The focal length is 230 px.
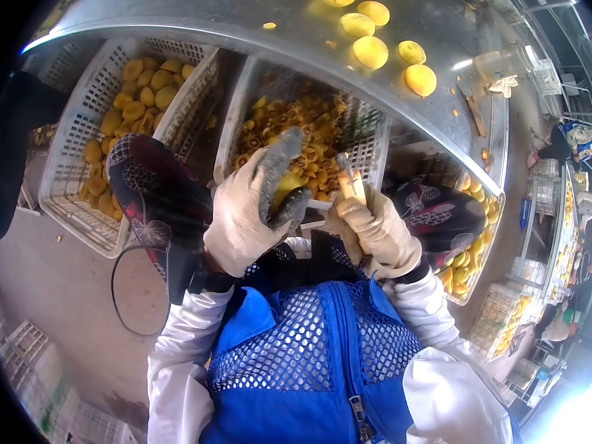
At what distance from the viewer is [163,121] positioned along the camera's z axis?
0.357m

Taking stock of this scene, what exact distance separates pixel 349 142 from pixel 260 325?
59.6cm

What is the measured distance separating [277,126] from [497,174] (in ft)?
2.001

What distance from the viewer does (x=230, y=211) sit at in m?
0.209

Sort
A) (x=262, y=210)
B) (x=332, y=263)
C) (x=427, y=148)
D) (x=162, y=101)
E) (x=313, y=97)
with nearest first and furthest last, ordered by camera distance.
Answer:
(x=262, y=210) → (x=332, y=263) → (x=162, y=101) → (x=313, y=97) → (x=427, y=148)

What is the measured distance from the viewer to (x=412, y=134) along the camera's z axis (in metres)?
0.412

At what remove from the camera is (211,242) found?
0.776 feet

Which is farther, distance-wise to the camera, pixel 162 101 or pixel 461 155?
pixel 162 101

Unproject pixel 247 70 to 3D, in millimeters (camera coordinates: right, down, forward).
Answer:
(-107, -311, 384)

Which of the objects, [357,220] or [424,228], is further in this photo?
[424,228]

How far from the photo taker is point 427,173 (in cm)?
75.4

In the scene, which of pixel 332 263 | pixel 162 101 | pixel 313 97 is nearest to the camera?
pixel 332 263

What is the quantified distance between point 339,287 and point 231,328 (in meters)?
0.139

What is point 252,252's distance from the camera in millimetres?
233

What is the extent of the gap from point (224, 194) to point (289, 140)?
0.274 feet

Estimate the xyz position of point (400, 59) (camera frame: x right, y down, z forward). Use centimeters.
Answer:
(19.1, -31.9, 32.2)

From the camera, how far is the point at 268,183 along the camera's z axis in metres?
0.193

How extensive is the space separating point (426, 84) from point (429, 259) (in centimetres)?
34.0

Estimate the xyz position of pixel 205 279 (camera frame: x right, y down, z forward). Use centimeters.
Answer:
(-9.7, 5.9, 22.1)

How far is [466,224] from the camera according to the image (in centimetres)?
34.8

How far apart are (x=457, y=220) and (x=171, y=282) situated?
1.536 ft

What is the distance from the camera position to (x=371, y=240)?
0.239m

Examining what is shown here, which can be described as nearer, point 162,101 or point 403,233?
point 403,233
